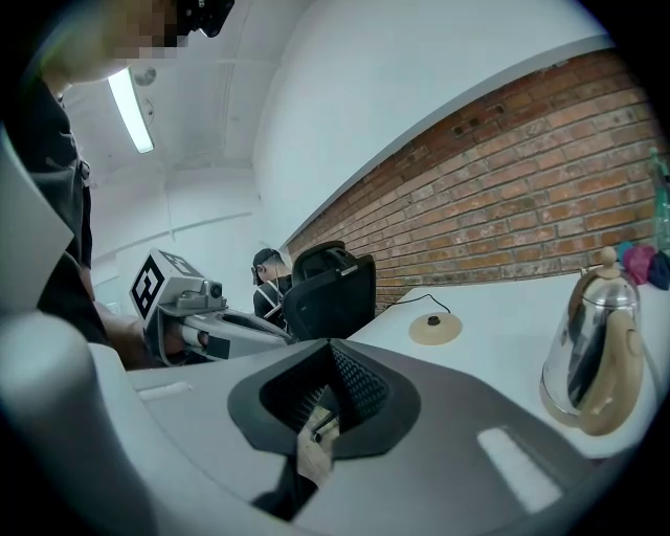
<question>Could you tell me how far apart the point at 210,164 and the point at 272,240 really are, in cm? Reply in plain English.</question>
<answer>Roughly 173.5 cm in a straight line.</answer>
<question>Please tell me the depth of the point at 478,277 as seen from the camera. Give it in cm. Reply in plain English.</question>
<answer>53.0 cm, roughly.</answer>
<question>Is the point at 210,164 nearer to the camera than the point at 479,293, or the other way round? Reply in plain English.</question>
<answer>The point at 479,293 sits closer.</answer>
